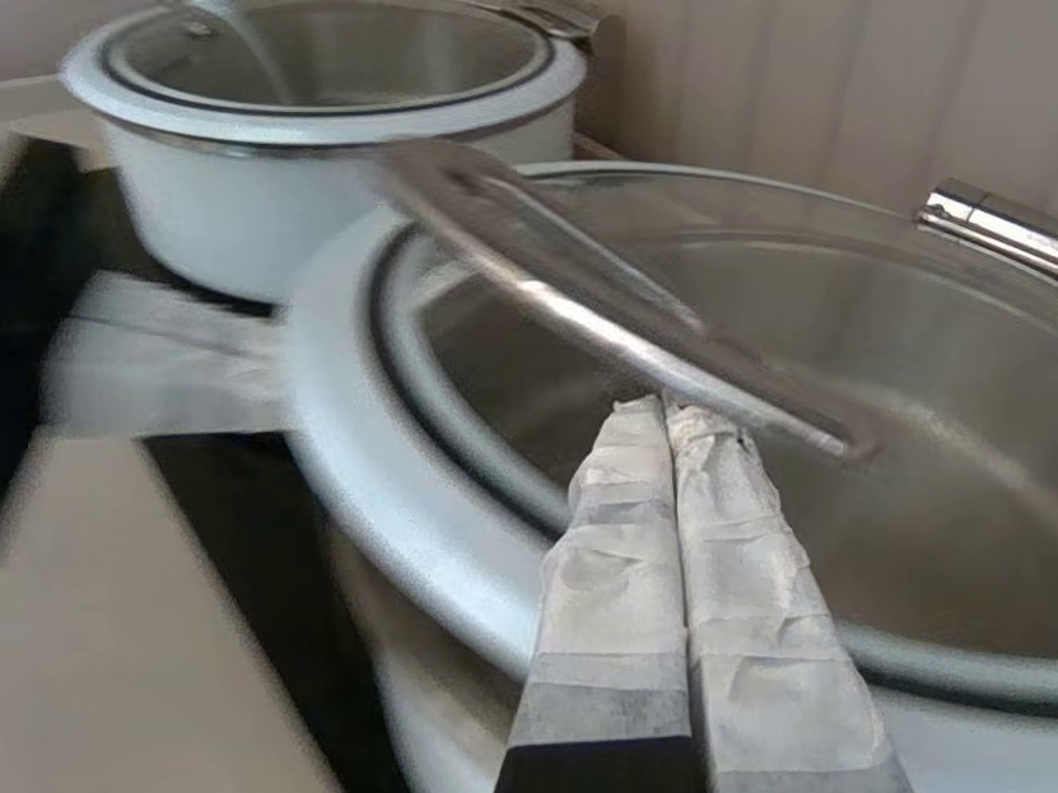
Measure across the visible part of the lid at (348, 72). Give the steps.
Actual size ≈ 31.9 cm
Endpoints: (63, 72), (583, 72)
Apparent size = 583 - 63 = 520 px
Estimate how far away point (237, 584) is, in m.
0.373
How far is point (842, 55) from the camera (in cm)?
51.2
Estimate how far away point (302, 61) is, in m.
0.633
